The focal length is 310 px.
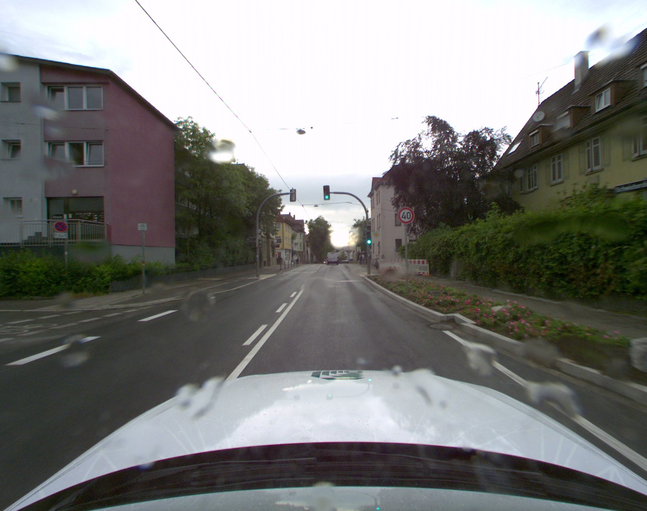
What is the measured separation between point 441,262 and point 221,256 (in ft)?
63.0

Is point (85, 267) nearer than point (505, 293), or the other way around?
point (505, 293)

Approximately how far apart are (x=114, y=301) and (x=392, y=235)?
32121 millimetres

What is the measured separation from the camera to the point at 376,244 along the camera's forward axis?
43.2m

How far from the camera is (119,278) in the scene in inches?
571

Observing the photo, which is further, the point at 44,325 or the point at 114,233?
the point at 114,233

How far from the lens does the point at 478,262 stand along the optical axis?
12454 mm

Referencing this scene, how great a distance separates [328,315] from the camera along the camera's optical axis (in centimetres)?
754

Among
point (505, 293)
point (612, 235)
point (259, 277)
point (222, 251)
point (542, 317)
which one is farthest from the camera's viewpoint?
point (222, 251)

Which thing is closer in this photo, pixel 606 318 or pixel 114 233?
pixel 606 318

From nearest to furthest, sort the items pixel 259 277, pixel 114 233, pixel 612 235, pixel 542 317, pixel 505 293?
pixel 542 317, pixel 612 235, pixel 505 293, pixel 114 233, pixel 259 277

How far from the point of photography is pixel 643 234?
5.89 metres

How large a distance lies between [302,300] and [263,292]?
3.50 metres

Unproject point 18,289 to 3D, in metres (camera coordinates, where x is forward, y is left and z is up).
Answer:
(11.89, 11.17, -1.21)

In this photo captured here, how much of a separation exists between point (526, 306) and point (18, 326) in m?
12.1

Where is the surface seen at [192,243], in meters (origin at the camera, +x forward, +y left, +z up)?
(24.03, 9.85, 0.94)

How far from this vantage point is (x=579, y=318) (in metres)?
6.08

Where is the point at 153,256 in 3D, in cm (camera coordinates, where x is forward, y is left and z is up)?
(1877, 997, -3)

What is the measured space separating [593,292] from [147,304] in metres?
13.1

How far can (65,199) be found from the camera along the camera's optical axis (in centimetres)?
1528

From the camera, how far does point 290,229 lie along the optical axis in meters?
76.6

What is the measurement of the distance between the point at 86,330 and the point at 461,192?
18385 mm

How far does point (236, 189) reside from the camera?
2197cm
